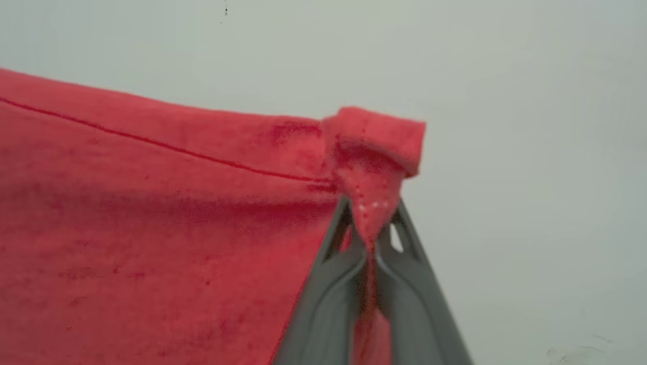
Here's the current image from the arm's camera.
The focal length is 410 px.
[request] checking depth order, the spot at (214, 87) or the spot at (370, 10) nearer the camera? Tell me briefly.
[reply] the spot at (370, 10)
[request] checking depth order, the spot at (145, 39) or the spot at (569, 297) nearer the camera? Tell me briefly.
[reply] the spot at (569, 297)
[request] checking depth order, the spot at (471, 147) or the spot at (148, 77) nearer the camera? Tell me briefly.
[reply] the spot at (471, 147)
[request] How far from the camera would you say the spot at (528, 315) is? Answer in cm. No need to be exact. Answer in a sentence.
[reply] It's about 60 centimeters away.
[request] How far apart are the spot at (370, 10) and the spot at (145, 39) in real space, point to point? Answer in cm. No need to be exact. Tell me briefly.
[reply] Straight line: 36 centimeters.
[request] How distant is the spot at (214, 87) from the spot at (471, 147)? Answer in cm. No need to be exact. Tell me briefly.
[reply] Best guess: 40 centimeters.
